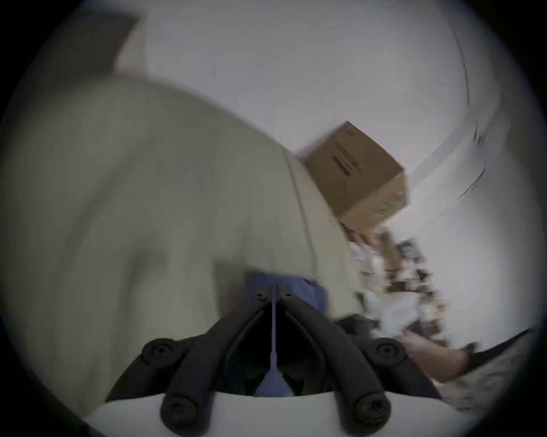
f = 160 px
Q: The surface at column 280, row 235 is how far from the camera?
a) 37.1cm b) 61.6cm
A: a)
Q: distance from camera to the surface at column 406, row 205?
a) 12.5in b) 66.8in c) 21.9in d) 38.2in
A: d)
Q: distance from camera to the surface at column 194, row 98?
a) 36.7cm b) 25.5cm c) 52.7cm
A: c)
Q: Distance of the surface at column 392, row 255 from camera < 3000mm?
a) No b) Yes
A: b)
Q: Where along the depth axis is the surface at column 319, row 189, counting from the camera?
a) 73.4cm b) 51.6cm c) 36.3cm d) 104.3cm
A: d)
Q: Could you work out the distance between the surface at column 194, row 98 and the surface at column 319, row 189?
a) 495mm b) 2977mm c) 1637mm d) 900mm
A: d)
